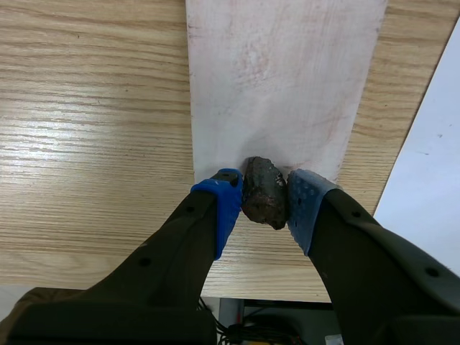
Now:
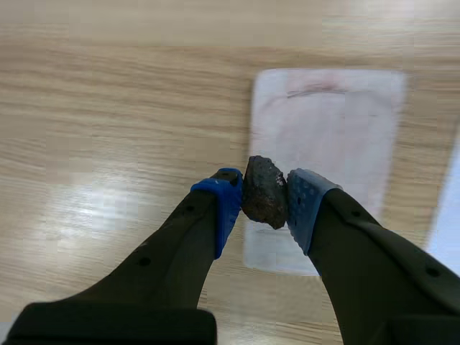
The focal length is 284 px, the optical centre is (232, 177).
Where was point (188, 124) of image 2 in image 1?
[100, 20]
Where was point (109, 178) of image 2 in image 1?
[6, 105]
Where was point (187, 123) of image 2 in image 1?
[98, 18]
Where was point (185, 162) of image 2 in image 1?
[107, 77]
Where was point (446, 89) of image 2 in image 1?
out of view
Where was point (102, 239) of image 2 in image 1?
[22, 183]
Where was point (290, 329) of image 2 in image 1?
[252, 253]
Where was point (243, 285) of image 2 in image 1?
hidden
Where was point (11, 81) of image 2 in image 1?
out of view
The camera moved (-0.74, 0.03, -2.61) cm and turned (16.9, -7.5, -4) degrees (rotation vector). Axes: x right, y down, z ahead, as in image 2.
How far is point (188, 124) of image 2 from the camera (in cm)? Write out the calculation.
Same point in image 1: (100, 20)
Lens distortion: small
Corrected for the turn = (100, 20) rotated by (-16.9, 7.5, 4) degrees = (161, 115)
Disparity in x = 161 - 188 = -27 px
Pixels from centre = 161 - 232 = -71 px
Depth = (focal length * move right - pixels from centre * move ahead) / disparity = (284 * (-0.74) - (-71) * (-2.61)) / (-27) = (-210.16 - 185.31) / (-27) = -395.47 / (-27) = 14.6 cm
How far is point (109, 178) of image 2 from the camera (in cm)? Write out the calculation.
Same point in image 1: (6, 105)
Lens distortion: small
Corrected for the turn = (6, 105) rotated by (-16.9, 7.5, 4) degrees = (70, 180)
Disparity in x = 70 - 109 = -39 px
Pixels from centre = 70 - 232 = -162 px
Depth = (focal length * move right - pixels from centre * move ahead) / disparity = (284 * (-0.74) - (-162) * (-2.61)) / (-39) = (-210.16 - 422.82) / (-39) = -632.98 / (-39) = 16.2 cm
